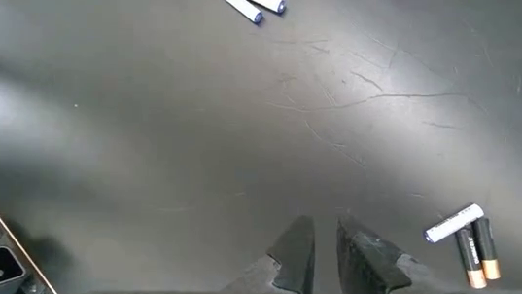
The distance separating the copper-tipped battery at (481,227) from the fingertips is 0.183 meters.
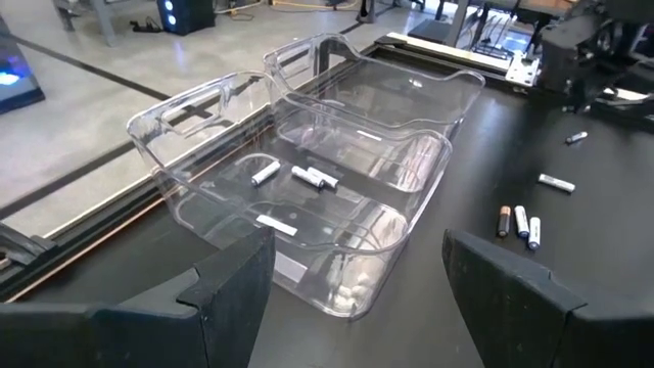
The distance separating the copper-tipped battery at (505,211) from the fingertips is 0.334 meters.
